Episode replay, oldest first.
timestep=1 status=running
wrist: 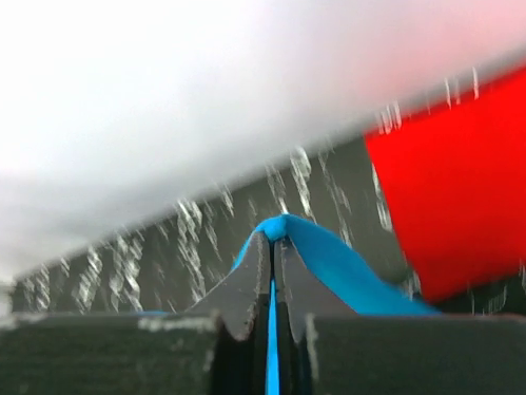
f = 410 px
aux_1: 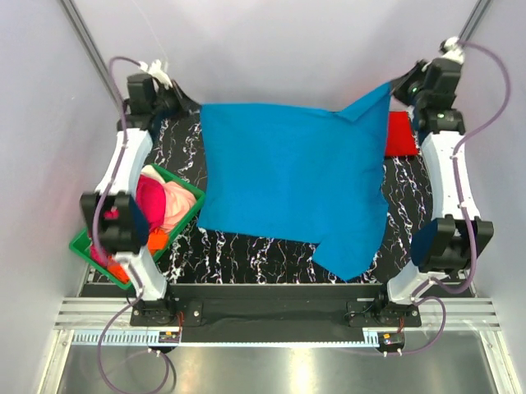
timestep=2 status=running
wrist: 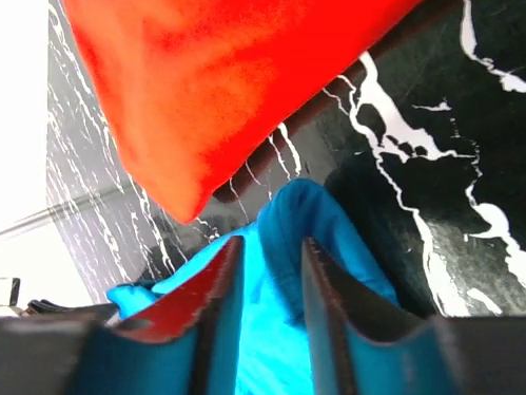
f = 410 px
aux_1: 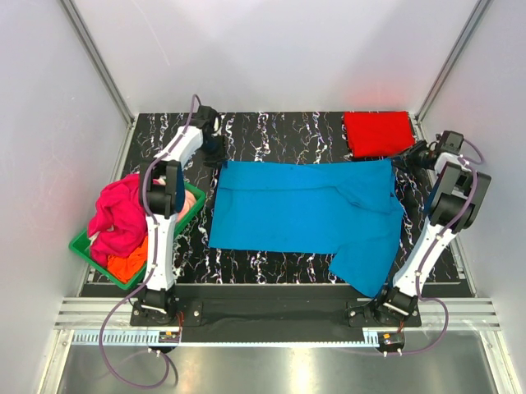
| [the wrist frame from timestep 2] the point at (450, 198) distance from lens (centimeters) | 12.4 |
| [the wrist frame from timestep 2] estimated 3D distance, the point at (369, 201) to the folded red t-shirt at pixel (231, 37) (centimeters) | 7.6 |
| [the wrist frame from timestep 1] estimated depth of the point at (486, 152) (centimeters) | 45.0 |
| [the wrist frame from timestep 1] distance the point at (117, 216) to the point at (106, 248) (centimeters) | 12.1 |
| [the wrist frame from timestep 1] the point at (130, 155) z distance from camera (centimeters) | 55.8 |
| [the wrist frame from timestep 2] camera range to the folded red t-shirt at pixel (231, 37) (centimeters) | 13.5 |
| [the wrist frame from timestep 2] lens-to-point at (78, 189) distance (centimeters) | 60.0 |
